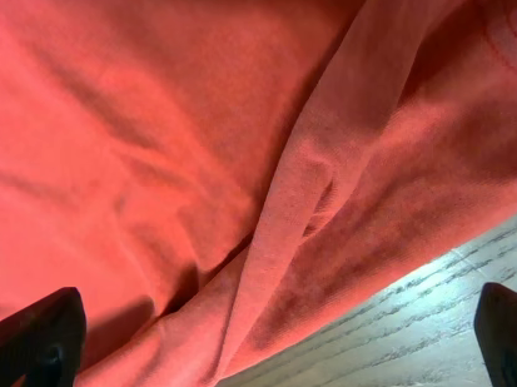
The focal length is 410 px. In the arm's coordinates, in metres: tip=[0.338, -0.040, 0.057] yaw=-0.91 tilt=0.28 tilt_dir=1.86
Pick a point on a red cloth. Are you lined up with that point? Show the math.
Red cloth: pixel (207, 129)
Going straight down, the gripper lands at: (321, 209)
Offset right in the image: about -0.048 m
Offset up in the image: about 0.027 m
Image right, in the arm's axes = (cos(yaw), sin(yaw)) = (cos(-0.91), sin(-0.91)) = (0.614, -0.790)
Image up, in the arm's axes = (-sin(yaw), cos(yaw)) = (0.790, 0.614)
Move = offset right * image right + offset up * image up = -0.048 * (0.614, -0.790) + 0.027 * (0.790, 0.614) = (-0.008, 0.054) m
New position = tip + move = (0.338, -0.040) + (-0.008, 0.054) = (0.330, 0.014) m
Distance to move = sqrt((-0.008)^2 + 0.054^2) = 0.055 m
Lined up (within 0.02 m)? 0.055 >= 0.02, so no
